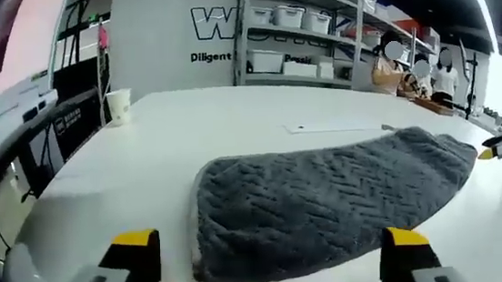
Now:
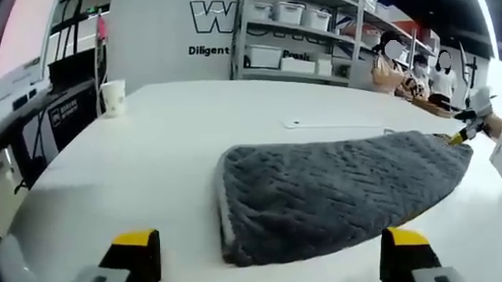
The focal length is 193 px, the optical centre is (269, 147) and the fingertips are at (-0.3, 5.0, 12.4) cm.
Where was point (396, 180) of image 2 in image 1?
[390, 190]
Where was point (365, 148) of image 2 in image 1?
[356, 155]
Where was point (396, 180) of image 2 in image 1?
[389, 190]
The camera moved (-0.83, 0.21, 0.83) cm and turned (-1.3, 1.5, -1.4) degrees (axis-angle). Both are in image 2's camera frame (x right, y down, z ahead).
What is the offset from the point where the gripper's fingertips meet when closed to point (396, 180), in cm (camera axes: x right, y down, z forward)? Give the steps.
Match in image 1: (390, 190)
Lens distortion: too large to triangulate
Depth ≈ 20.7 cm
Right of the camera ≈ 16.5 cm
Down from the camera ≈ 4.2 cm
From the fingertips = (right, down, depth) − fingertips = (16.5, 4.2, 20.7) − (-0.3, 5.0, 12.4) = (16.8, -0.8, 8.3) cm
Is that point where the fingertips would close? no
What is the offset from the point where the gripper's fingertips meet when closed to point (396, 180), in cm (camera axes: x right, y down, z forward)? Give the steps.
Match in image 1: (389, 190)
Lens distortion: too large to triangulate
Depth ≈ 20.7 cm
Right of the camera ≈ 16.4 cm
Down from the camera ≈ 4.2 cm
From the fingertips = (right, down, depth) − fingertips = (16.4, 4.2, 20.7) − (-0.3, 5.0, 12.4) = (16.7, -0.8, 8.3) cm
Is that point where the fingertips would close? no
